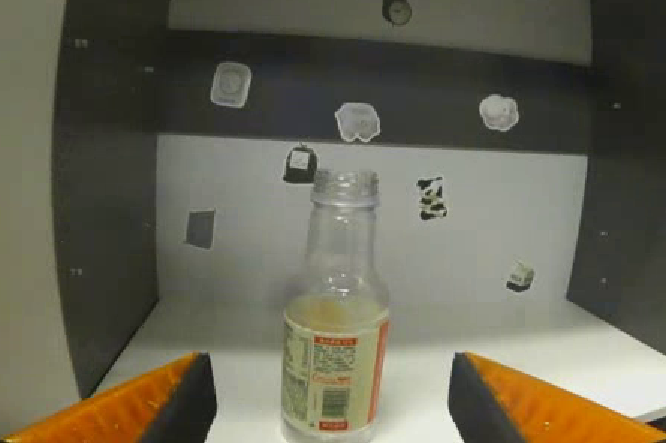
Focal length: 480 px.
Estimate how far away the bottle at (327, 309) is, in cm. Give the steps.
Actual size ≈ 5.5 cm
Edge pixels: (285, 309), (388, 311)
Size in the image = √((388 − 285)² + (311 − 309)²) = 103 px
Distance = focal length × actual size ÷ size in the image = 480 × 5.5 ÷ 103 = 25.6 cm
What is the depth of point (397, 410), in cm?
30.3
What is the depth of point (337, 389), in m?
0.236
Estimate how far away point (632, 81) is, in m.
0.430
